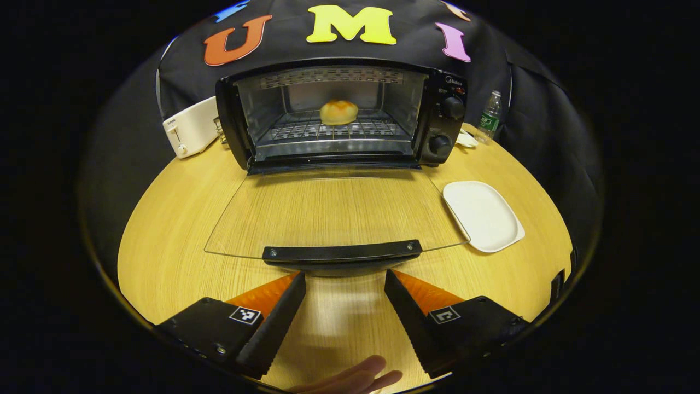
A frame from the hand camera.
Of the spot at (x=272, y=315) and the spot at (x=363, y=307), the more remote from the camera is the spot at (x=363, y=307).
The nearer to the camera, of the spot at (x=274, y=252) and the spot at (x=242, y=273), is the spot at (x=274, y=252).
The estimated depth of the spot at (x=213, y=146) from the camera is 38.3 cm.
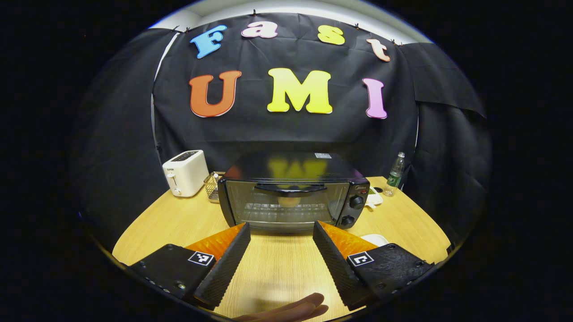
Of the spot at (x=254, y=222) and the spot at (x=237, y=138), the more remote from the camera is the spot at (x=237, y=138).
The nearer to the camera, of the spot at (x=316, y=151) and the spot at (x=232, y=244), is the spot at (x=232, y=244).
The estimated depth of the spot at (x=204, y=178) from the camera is 58.6 cm.
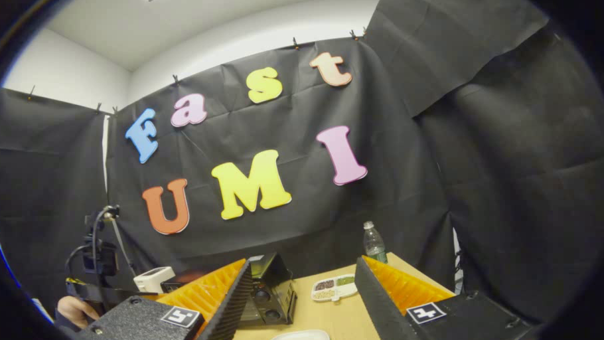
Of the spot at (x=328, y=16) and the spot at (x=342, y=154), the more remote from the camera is the spot at (x=328, y=16).
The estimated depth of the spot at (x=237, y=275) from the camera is 12.1 cm.
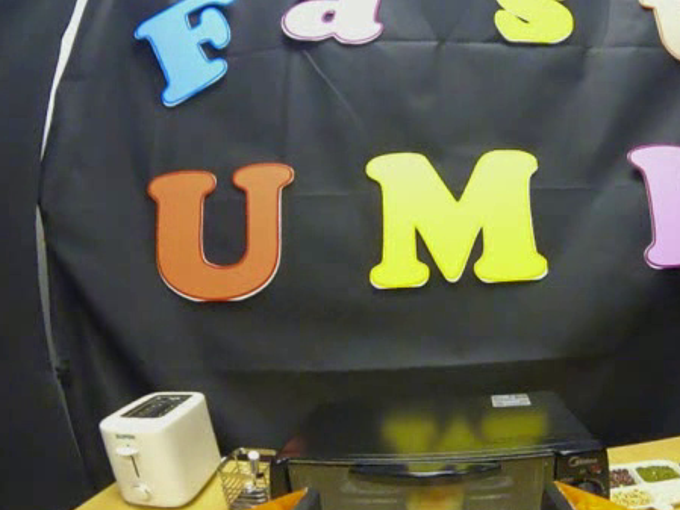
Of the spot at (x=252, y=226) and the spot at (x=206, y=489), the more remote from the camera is the spot at (x=252, y=226).
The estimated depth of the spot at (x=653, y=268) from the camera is 83.6 cm.
